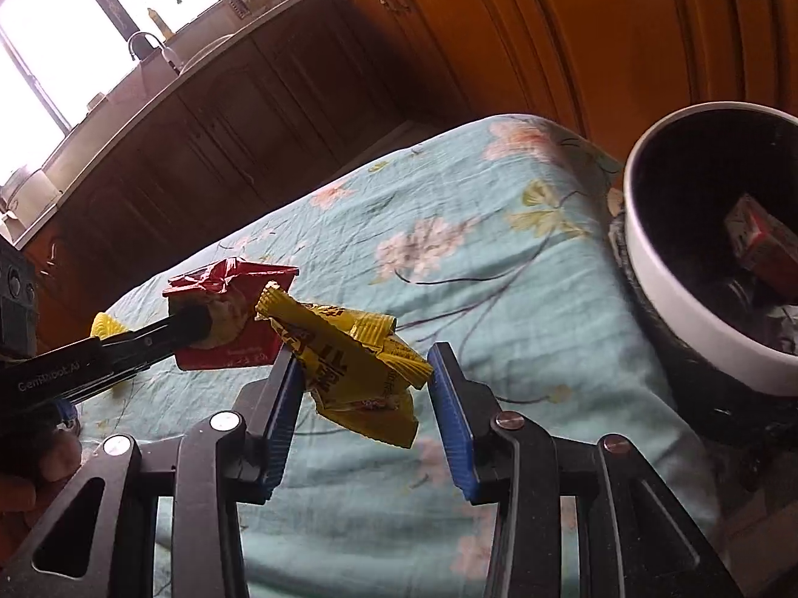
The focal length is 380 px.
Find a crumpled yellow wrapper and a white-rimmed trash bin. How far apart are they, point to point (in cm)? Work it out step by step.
Crumpled yellow wrapper: at (356, 366), depth ≈ 10.9 cm
White-rimmed trash bin: at (653, 287), depth ≈ 13.2 cm
Gap in the image plane ≈ 13.5 cm
Depth gap = 13.2 − 10.9 = 2.3 cm
Straight-line distance = √(gap in the image plane² + depth gap²) = √(13.5² + 2.3²) = 13.7 cm
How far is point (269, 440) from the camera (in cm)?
7.4
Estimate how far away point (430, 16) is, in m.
0.818
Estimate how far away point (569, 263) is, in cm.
18.4
